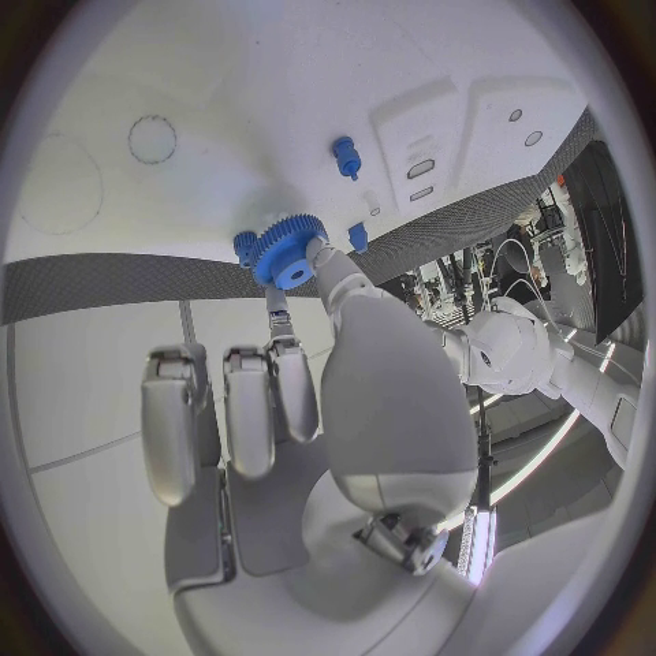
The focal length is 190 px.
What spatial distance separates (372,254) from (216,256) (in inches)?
10.09

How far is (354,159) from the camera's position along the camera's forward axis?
8.9 centimetres

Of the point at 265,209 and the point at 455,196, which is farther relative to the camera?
the point at 455,196

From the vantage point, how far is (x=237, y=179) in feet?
0.300

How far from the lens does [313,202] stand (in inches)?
5.47

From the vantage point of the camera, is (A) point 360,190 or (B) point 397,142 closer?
(B) point 397,142

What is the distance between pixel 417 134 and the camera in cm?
8.2

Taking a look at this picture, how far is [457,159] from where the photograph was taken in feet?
0.341

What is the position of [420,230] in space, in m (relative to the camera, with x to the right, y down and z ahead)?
(0.162, -0.128, 0.261)

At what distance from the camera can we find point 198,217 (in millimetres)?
104

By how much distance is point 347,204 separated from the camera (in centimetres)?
15.3

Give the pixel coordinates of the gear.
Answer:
[289, 250]

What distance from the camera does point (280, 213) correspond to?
0.139m

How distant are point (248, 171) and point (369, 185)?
97 mm

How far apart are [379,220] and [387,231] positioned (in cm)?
4.2

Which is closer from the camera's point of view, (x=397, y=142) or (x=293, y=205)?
(x=397, y=142)

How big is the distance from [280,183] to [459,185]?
18.6cm

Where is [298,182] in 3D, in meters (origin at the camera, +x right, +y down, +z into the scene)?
(-0.016, -0.081, 0.113)
